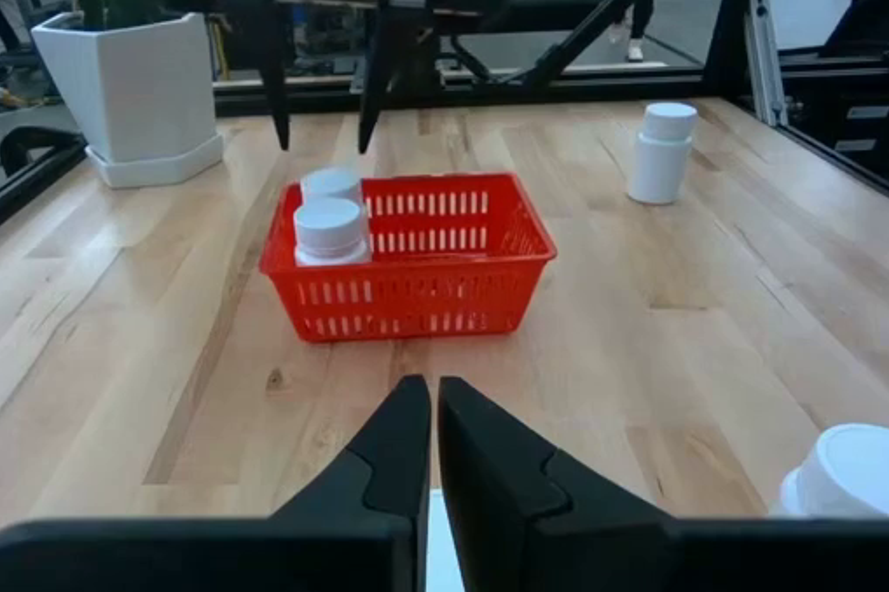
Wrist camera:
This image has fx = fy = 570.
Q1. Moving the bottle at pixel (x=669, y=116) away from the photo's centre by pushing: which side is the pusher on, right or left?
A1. Left

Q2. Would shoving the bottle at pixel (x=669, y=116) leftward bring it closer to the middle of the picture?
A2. Yes

